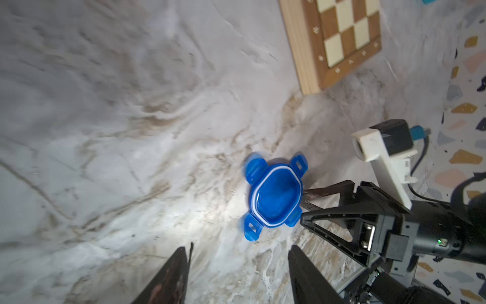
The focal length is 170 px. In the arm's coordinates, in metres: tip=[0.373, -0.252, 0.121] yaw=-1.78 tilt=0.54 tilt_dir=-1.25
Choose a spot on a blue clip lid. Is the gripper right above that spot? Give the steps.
Blue clip lid: pixel (276, 192)
Where the gripper would land: (196, 188)
Offset right in the image ≈ 0.107 m
Offset up in the image ≈ -0.022 m
Image right, in the arm's axes = (cos(yaw), sin(yaw)) = (cos(-1.78), sin(-1.78)) = (-0.208, -0.978)
Image up, in the arm's axes = (-sin(yaw), cos(yaw)) = (0.978, -0.208)
Move = offset right · image right + offset up · image up = 0.107 · (-0.208, -0.978) + (-0.022) · (0.978, -0.208) = (-0.044, -0.100) m
Goal = tip + move = (0.373, -0.252) + (-0.044, -0.100) = (0.329, -0.352) m
Length of the move = √((-0.044)² + (-0.100)²) = 0.109 m
Lined up (within 0.02 m)? 0.109 ≥ 0.02, so no
